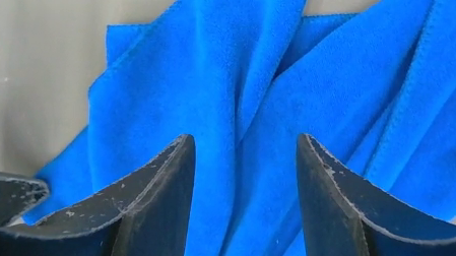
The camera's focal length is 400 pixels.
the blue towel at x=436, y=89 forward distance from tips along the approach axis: 6 cm
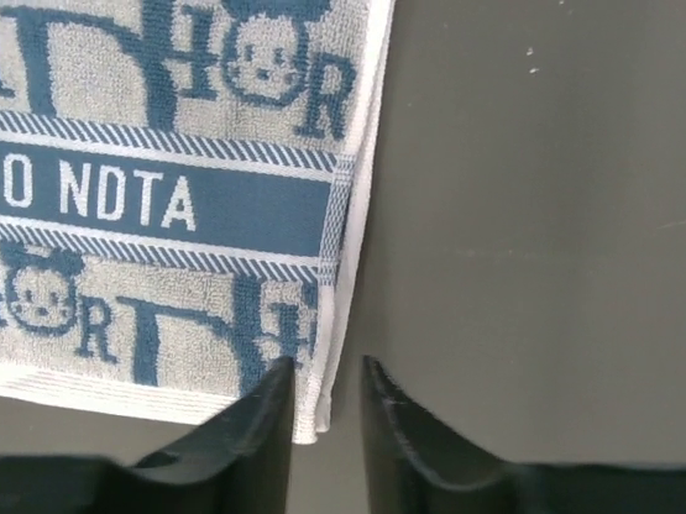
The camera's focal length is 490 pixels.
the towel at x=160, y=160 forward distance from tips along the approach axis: 5 cm
